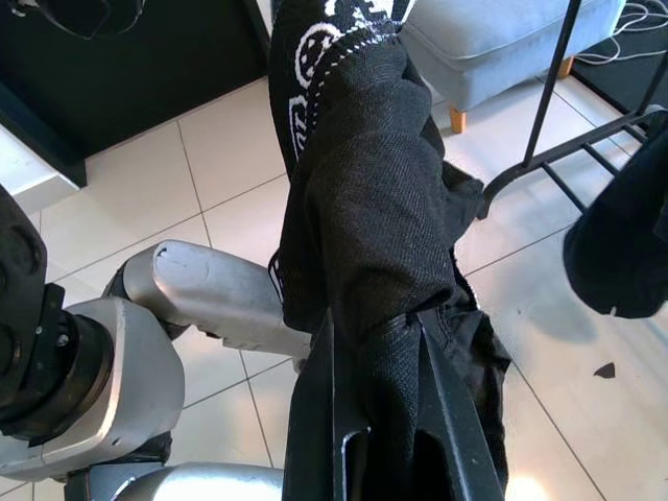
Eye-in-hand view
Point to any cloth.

x=360, y=231

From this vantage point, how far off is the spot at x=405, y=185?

3.3 in

